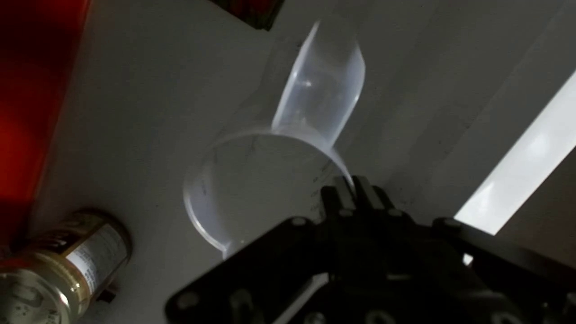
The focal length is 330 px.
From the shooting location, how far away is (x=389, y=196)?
0.156 m

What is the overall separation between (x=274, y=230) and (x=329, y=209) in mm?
35

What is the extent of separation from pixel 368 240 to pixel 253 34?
0.703ft

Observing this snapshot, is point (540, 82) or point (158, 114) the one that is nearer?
point (540, 82)

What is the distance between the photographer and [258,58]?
0.272 metres

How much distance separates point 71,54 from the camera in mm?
300

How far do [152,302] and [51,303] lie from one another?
135mm

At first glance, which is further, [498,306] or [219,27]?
[219,27]

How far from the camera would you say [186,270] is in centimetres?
35.0

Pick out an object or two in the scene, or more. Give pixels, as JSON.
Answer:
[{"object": "clear jar", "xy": [265, 186]}]

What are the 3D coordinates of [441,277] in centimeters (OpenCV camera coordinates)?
(4.2, 3.1, 9.0)

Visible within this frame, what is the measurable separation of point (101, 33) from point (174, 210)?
0.574 ft

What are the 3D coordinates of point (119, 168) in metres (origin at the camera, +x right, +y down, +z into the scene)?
(-0.166, 0.006, 0.325)

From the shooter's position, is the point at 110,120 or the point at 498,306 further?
the point at 110,120

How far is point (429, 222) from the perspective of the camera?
134mm

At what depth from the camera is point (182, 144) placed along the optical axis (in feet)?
1.008

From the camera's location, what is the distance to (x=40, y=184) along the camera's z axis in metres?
0.345

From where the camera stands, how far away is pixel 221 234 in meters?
0.187
